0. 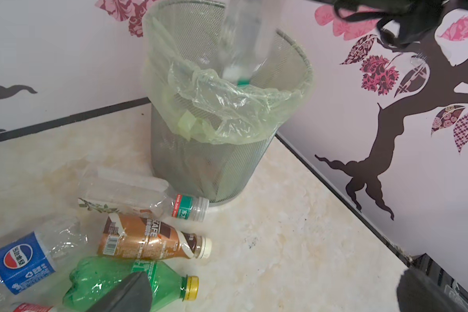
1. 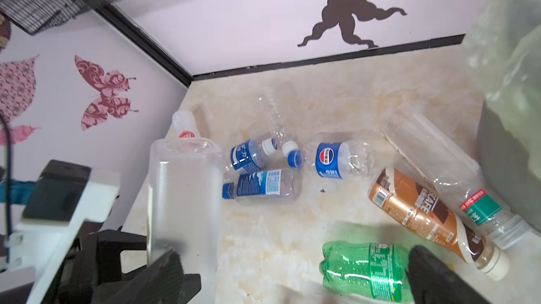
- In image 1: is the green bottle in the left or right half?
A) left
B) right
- B) right
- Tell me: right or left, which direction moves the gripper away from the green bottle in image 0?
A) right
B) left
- A) right
